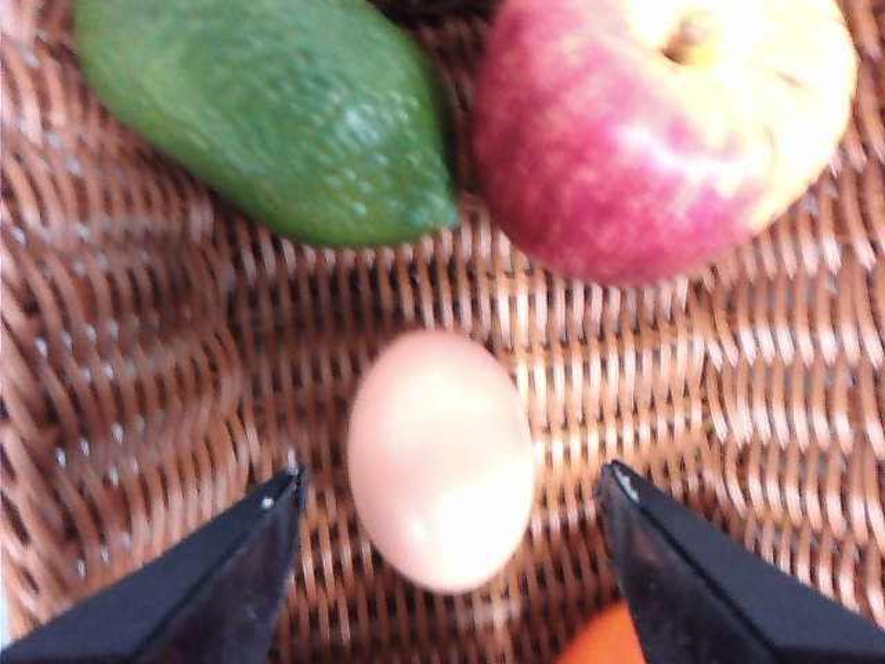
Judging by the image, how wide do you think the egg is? about 0.042 m
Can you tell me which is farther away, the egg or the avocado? the egg
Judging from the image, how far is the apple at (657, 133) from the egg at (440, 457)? about 0.075 m
